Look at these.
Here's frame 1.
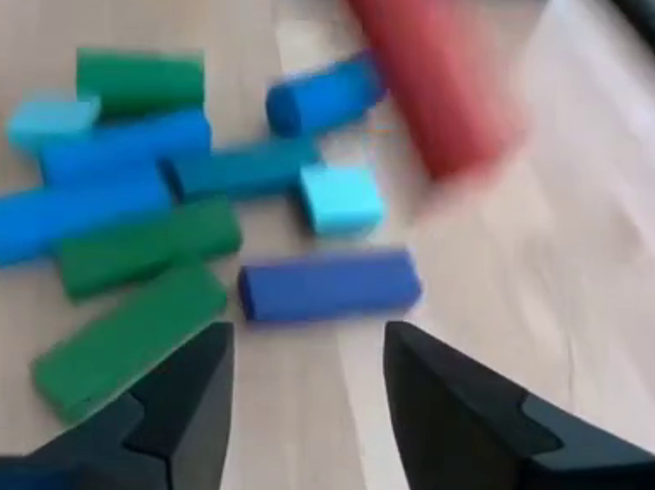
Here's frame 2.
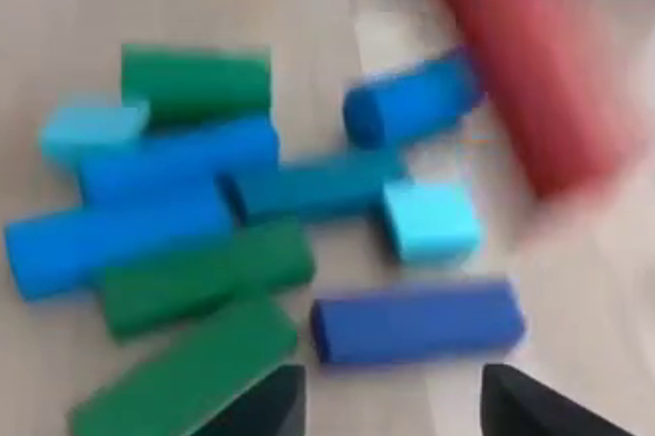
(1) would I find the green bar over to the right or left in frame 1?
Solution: left
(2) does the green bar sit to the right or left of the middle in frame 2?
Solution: left
